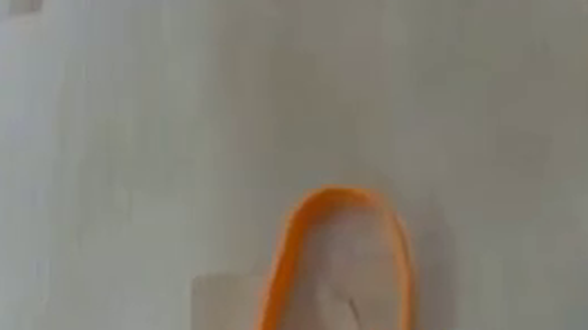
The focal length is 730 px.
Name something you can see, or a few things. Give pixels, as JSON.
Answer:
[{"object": "orange rubber band", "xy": [335, 310]}]

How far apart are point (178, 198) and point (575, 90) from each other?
0.277ft

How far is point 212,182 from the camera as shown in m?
0.158

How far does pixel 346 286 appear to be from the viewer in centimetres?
13.8

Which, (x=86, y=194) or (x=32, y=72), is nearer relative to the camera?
(x=86, y=194)

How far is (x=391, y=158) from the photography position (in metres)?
0.147

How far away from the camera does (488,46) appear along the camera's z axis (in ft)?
0.495

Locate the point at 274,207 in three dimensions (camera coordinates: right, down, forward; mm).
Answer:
(-4, 9, 150)

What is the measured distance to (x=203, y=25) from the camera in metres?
0.178

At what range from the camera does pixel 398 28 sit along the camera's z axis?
0.160m

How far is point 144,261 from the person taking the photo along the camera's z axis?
15.4 cm

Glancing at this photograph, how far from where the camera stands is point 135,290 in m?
0.152

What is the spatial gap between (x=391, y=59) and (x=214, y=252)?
0.055 m

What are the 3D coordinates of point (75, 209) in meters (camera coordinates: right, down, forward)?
(-0.049, 0.010, 0.166)

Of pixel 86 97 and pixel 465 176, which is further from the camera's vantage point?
pixel 86 97

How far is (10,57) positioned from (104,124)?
39 mm

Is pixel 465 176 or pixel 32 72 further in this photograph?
pixel 32 72

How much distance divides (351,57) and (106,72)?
0.200 ft
